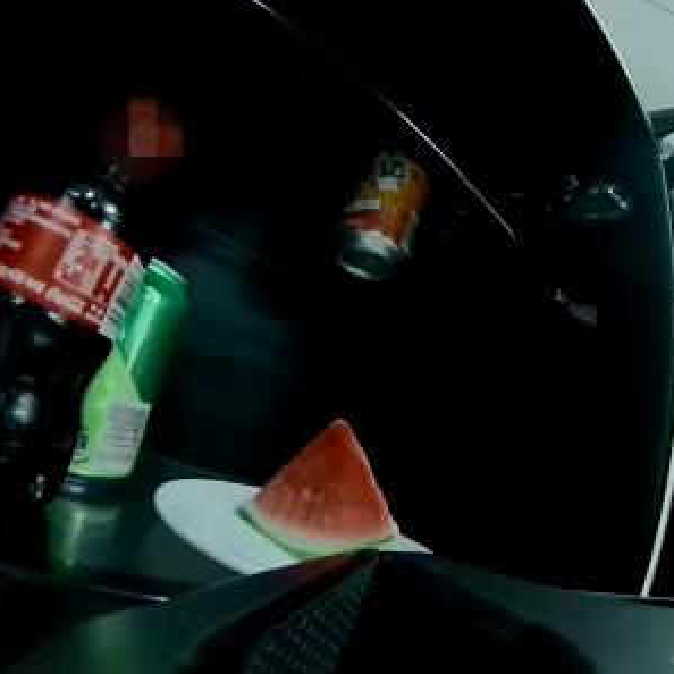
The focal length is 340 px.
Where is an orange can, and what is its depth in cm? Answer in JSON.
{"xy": [386, 216], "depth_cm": 24.3}
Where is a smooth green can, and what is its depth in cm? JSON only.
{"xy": [125, 382], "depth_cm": 14.1}
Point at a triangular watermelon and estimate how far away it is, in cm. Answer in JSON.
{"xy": [325, 495], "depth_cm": 15.5}
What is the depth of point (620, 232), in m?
0.206
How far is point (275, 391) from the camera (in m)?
0.344
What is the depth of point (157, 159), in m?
0.115
